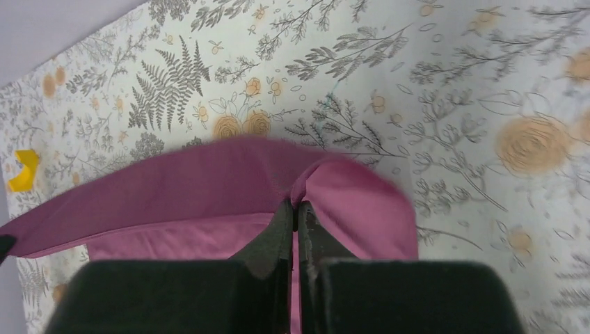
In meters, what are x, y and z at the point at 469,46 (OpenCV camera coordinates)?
(0.121, -0.087, 0.210)

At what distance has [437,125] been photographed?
224 mm

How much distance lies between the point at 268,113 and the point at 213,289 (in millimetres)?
270

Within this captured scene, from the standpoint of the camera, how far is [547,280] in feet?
0.657

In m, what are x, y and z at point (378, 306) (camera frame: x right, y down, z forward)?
(0.008, 0.014, 0.031)

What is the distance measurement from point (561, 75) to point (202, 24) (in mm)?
318

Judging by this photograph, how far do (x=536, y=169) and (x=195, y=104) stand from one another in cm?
31.6

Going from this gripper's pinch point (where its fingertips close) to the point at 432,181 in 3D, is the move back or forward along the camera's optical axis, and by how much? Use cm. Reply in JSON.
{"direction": "forward", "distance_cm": 8.0}

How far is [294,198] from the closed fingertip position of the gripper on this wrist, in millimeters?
5

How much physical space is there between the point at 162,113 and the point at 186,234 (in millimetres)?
151

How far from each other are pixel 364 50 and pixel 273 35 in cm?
9.2

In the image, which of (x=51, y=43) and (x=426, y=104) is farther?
(x=51, y=43)

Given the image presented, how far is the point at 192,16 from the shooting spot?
330 mm

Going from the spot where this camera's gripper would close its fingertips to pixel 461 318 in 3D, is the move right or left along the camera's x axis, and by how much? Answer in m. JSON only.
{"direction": "right", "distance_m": 0.017}

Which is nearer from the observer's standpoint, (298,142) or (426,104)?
(426,104)

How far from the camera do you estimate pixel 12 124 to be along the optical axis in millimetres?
564

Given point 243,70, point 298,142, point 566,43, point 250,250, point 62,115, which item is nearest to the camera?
point 250,250

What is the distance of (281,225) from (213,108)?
0.250 meters

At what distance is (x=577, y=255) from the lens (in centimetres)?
19.2

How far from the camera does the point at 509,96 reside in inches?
7.93

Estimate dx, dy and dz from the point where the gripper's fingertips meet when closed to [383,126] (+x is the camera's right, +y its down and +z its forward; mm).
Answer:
(70, -53, 94)

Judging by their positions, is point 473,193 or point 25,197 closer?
point 473,193

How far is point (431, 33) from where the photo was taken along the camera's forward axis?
0.724 ft

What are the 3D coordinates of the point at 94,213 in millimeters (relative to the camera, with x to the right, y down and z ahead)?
(-229, 49, 335)

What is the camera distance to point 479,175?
214 mm

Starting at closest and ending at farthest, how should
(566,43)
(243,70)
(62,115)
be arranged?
(566,43) → (243,70) → (62,115)

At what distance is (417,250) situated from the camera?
23.8 cm
